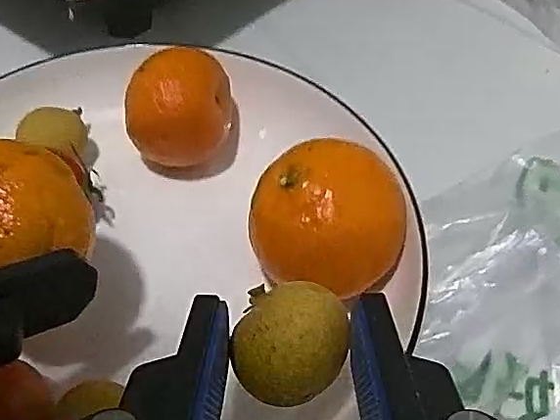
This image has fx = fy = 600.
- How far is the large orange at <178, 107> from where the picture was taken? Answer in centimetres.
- The camera sees the large orange at <178, 107> at a depth of 18.9 cm.
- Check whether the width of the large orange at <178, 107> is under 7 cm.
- Yes.
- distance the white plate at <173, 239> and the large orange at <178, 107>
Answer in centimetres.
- The segment joining the white plate at <173, 239> and the large orange at <178, 107> has a length of 4.2 cm.
